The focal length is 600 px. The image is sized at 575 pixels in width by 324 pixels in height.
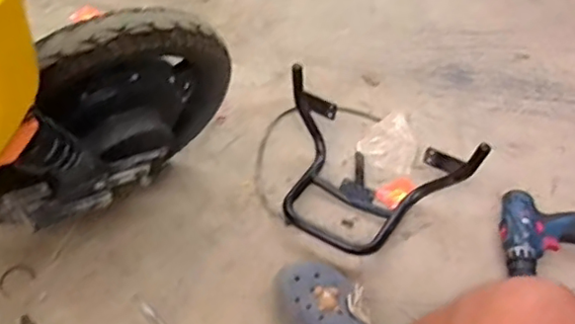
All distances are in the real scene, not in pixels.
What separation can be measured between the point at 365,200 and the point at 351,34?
1.422 feet

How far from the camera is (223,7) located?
1335 millimetres

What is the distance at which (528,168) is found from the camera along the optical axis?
104.2 centimetres

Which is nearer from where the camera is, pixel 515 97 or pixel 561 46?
pixel 515 97

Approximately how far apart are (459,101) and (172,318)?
0.69 metres

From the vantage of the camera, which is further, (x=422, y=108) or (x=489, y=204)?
(x=422, y=108)

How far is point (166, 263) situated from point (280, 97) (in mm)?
403

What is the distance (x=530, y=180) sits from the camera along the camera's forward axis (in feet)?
3.35

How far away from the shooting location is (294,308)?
30.62 inches

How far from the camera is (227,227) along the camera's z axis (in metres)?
0.94

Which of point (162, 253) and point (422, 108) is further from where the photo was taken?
point (422, 108)

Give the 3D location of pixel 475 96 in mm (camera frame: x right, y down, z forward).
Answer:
(372, -130, 1185)

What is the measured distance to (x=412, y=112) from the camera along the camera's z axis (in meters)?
1.14

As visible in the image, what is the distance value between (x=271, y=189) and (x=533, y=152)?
487 millimetres

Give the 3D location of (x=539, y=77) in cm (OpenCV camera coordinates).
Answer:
(52.3, -17.5, 124.1)

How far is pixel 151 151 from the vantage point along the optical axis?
2.547ft

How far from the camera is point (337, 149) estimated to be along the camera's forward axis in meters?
1.06

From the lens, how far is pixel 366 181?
3.318 ft

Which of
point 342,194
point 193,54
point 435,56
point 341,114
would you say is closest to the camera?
point 193,54

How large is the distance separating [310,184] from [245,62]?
0.36 metres

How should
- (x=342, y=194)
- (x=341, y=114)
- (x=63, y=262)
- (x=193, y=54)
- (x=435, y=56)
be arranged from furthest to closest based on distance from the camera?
(x=435, y=56)
(x=341, y=114)
(x=342, y=194)
(x=63, y=262)
(x=193, y=54)

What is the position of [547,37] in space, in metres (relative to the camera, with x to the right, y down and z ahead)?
(0.584, -0.280, 1.344)

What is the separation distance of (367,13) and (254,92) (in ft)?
1.25
